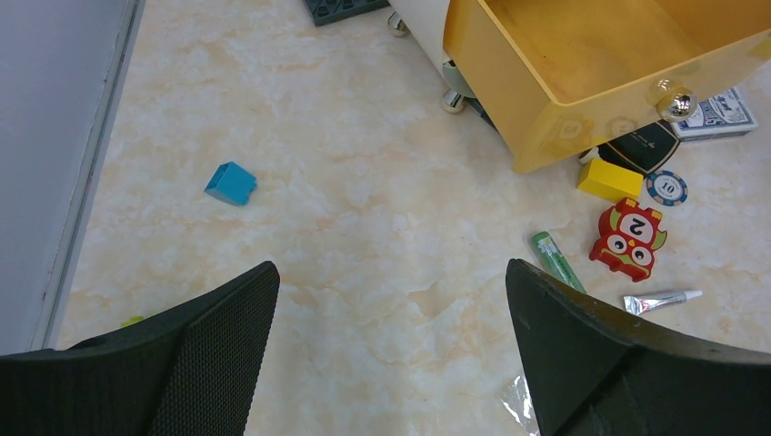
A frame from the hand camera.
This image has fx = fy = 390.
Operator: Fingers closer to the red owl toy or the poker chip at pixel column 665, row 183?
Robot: The red owl toy.
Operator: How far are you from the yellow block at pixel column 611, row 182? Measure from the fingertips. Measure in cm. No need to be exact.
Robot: 31 centimetres.
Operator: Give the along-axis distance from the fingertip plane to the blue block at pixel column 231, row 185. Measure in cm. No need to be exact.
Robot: 18 centimetres.
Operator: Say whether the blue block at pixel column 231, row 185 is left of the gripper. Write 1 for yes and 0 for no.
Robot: 1
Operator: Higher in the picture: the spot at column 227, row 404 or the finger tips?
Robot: The finger tips.
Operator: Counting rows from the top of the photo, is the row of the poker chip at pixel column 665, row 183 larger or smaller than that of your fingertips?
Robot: Smaller.
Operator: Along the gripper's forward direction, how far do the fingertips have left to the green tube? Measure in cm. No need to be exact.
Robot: 13 centimetres.
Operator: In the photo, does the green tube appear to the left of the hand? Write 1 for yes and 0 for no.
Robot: 0
